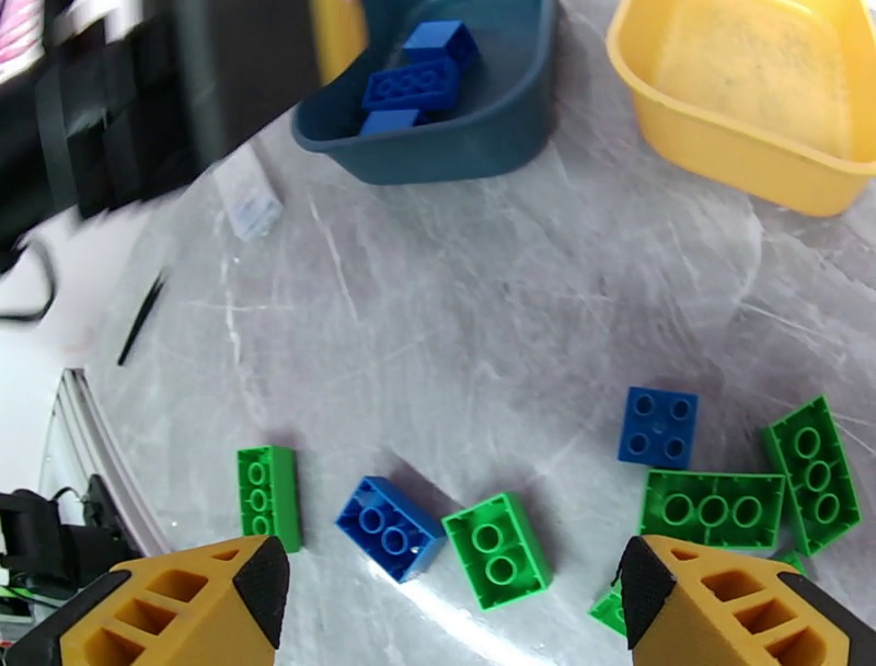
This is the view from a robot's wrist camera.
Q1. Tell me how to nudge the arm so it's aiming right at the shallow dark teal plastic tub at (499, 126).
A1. Right by 22 mm, up by 79 mm.

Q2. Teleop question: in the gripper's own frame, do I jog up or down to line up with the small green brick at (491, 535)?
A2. Down.

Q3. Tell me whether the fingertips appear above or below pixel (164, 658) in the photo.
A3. Above.

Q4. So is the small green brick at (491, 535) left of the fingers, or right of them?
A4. Right.

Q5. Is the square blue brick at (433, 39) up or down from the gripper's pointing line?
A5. Up.

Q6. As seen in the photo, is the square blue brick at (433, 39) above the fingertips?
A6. Yes.

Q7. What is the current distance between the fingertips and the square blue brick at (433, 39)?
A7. 314 mm.

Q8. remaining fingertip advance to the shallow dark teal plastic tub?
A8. 174 mm.

